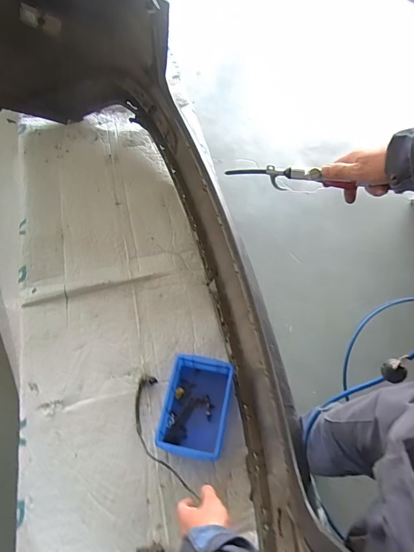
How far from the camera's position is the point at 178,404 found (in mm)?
834

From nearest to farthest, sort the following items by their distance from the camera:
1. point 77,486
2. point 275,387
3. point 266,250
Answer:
point 275,387, point 77,486, point 266,250

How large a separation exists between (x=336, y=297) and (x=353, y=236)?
354 millimetres

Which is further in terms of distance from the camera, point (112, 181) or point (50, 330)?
point (112, 181)

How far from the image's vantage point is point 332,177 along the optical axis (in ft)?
1.822

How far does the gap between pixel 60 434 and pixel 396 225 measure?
5.179 feet

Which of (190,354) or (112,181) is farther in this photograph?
(112,181)

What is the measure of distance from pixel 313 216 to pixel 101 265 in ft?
3.659

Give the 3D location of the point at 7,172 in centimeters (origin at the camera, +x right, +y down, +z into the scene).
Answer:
(-85.9, -44.4, 156.8)

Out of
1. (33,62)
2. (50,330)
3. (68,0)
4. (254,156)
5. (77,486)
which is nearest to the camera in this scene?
(77,486)

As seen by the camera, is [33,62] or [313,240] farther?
[313,240]

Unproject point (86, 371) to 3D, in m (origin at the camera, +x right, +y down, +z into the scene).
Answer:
(-0.292, 0.233, 0.884)

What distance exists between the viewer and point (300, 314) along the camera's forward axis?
60.40 inches

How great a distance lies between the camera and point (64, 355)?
904 millimetres

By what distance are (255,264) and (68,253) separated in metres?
0.838

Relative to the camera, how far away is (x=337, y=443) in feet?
2.722

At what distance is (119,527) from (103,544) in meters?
0.038

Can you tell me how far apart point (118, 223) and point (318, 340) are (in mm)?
910

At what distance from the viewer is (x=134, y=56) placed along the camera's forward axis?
1.193 metres

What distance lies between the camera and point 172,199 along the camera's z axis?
3.817 feet

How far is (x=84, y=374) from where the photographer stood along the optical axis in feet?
2.893

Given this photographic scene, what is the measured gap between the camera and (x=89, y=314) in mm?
956

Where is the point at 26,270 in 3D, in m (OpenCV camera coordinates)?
(-0.511, -0.016, 1.034)
